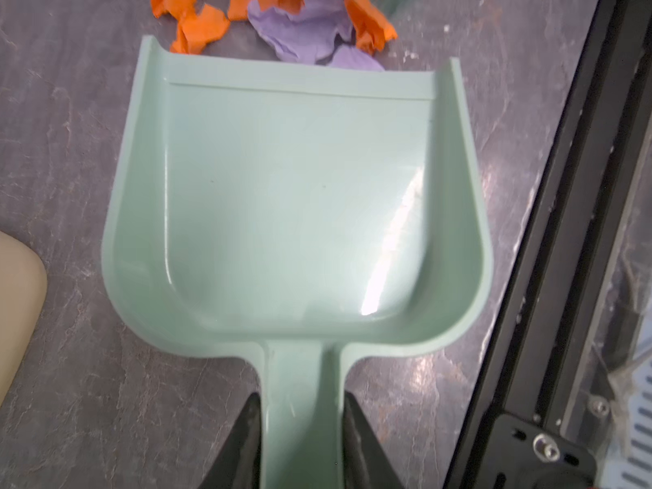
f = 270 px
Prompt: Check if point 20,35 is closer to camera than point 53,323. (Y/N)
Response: N.

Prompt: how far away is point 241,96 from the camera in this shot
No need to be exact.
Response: 13 centimeters.

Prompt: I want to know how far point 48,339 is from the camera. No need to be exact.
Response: 23 centimeters.

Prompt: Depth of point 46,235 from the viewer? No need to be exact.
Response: 24 centimeters.

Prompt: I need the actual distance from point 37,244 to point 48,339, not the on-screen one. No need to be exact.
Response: 9 centimeters.

